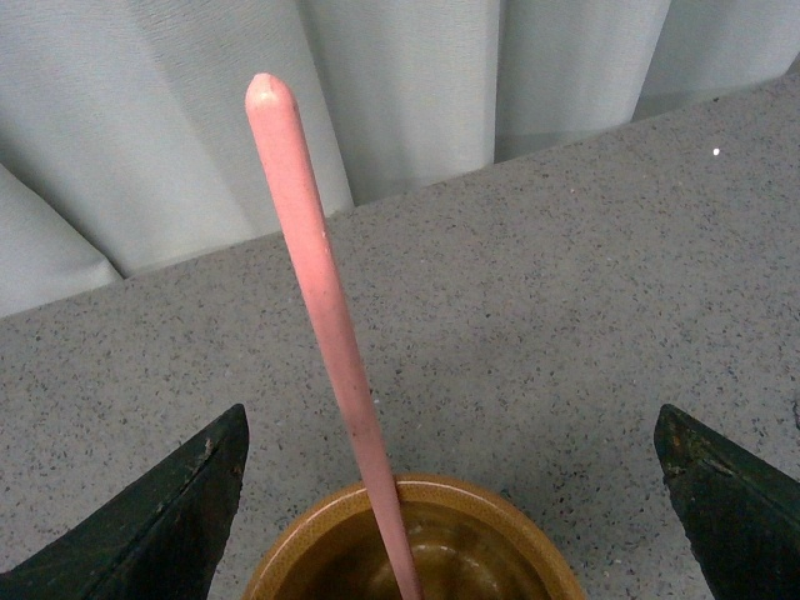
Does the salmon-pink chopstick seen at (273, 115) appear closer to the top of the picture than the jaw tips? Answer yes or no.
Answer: yes
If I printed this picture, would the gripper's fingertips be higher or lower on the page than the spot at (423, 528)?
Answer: higher
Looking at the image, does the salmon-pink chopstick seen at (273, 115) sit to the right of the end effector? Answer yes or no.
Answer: no
